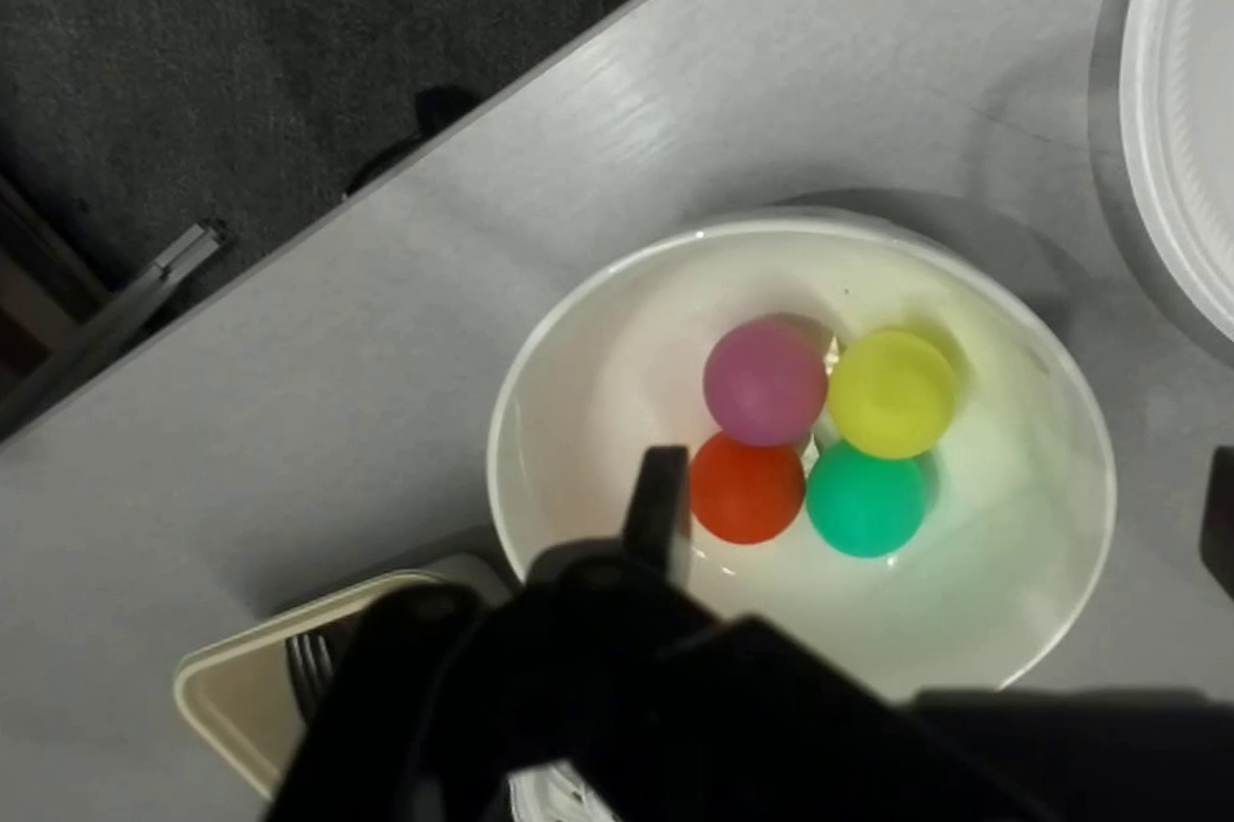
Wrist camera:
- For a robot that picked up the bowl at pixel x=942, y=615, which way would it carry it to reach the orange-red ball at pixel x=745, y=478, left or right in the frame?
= left
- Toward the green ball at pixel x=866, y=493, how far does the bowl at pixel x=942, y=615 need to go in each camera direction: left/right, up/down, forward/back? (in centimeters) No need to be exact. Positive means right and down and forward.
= -3, -4, -2
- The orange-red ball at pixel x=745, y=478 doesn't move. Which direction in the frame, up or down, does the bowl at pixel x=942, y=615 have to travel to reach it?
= up
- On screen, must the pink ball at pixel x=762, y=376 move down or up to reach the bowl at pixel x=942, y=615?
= down
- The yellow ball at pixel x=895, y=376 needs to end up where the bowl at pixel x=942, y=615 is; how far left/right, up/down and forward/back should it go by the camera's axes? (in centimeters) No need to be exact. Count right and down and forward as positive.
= 2, 8, 3
